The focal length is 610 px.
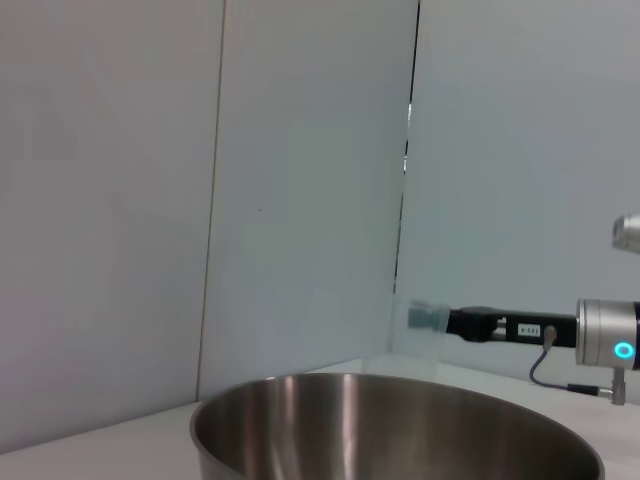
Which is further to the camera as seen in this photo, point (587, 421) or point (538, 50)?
point (538, 50)

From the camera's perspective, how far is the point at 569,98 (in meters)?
0.817

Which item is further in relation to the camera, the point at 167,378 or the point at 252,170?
the point at 252,170

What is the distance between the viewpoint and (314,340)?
811 mm

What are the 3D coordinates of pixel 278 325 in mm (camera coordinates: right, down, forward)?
(-43, 102, 748)

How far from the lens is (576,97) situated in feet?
2.664

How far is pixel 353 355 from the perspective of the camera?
2.915ft

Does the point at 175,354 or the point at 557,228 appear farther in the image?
the point at 557,228

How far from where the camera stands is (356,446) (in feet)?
1.390

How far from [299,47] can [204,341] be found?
0.362 meters

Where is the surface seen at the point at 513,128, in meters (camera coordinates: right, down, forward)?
(0.281, -0.160, 0.860)

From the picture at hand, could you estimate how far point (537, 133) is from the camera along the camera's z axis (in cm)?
84.2

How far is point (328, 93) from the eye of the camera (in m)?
0.783

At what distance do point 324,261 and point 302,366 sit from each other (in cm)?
14.1

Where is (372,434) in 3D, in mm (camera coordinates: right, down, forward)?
(41, 135, 429)

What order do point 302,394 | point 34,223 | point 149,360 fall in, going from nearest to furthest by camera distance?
point 302,394, point 34,223, point 149,360

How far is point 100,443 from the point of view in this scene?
0.519m

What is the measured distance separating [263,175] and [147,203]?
0.164m

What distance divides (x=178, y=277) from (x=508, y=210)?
1.599ft

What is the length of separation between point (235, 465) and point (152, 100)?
35.2cm

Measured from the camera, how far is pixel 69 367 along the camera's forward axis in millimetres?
529

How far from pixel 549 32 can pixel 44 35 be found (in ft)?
2.120

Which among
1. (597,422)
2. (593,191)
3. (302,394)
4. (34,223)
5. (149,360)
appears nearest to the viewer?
(302,394)
